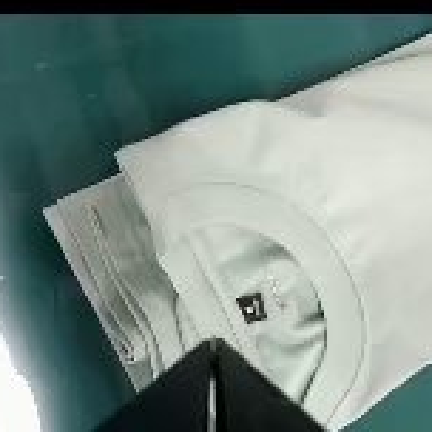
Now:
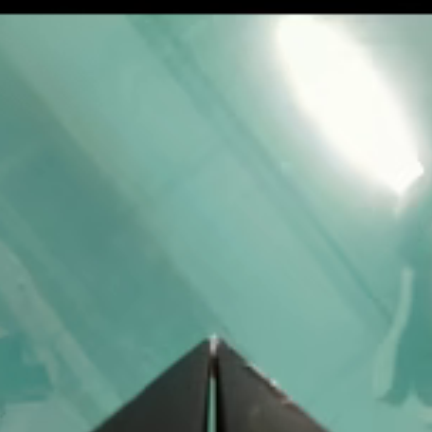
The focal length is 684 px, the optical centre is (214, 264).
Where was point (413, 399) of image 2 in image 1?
out of view
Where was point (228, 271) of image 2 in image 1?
out of view
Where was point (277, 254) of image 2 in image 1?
out of view
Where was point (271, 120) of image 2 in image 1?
out of view
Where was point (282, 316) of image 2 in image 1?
out of view
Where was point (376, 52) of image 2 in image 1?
out of view
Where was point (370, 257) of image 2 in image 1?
out of view
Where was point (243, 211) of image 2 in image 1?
out of view
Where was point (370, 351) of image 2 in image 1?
out of view
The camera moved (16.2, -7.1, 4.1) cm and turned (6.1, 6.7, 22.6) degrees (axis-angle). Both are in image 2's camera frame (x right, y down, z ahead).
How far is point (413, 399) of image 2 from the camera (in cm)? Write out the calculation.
Same point in image 1: out of view, so can't triangulate
Estimated depth ≈ 52.7 cm
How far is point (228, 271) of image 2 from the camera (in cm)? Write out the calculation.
Same point in image 1: out of view, so can't triangulate
Estimated depth ≈ 48.6 cm
